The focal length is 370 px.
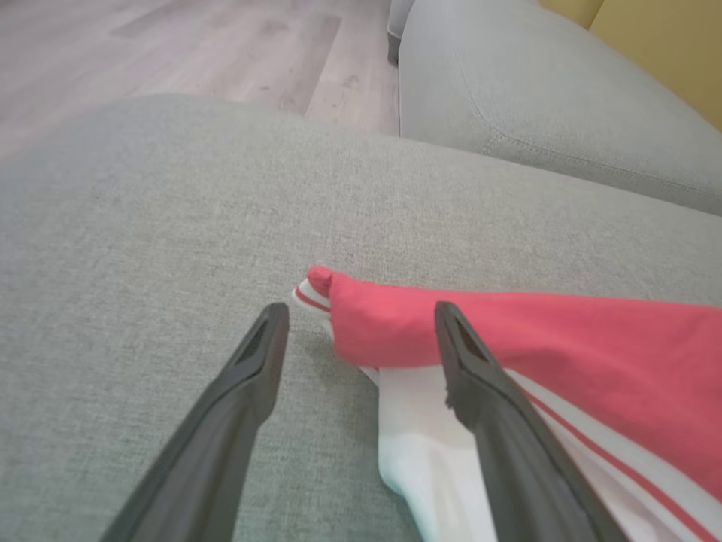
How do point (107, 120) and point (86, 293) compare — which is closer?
point (86, 293)

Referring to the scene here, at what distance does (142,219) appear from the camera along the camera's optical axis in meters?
0.193

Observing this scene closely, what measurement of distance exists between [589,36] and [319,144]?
1166 mm

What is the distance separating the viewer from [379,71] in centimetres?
150.6

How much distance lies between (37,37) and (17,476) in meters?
1.596

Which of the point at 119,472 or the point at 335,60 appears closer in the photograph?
the point at 119,472

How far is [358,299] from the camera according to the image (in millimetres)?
125

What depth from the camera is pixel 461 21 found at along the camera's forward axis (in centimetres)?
81.1

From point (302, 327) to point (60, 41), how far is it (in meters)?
1.540

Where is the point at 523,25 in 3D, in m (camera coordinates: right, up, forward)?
(0.367, 0.553, 0.833)

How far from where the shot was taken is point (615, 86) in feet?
2.032

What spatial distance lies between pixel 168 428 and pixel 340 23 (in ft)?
7.070

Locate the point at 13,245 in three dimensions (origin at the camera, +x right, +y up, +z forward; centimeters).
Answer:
(-16.9, 1.3, 17.3)

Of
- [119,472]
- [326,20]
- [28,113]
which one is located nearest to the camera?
[119,472]

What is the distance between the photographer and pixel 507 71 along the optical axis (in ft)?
1.935

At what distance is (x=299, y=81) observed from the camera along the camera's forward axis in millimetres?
1271

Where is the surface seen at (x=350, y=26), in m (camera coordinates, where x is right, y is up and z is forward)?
(-0.054, 1.214, 1.852)

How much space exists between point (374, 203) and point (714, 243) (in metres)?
0.284

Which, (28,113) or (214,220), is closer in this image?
(214,220)

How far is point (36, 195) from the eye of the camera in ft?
0.662

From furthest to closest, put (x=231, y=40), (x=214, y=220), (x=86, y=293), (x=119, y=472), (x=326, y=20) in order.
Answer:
1. (x=326, y=20)
2. (x=231, y=40)
3. (x=214, y=220)
4. (x=86, y=293)
5. (x=119, y=472)

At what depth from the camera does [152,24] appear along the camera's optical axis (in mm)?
1370

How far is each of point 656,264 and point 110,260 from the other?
0.323 meters
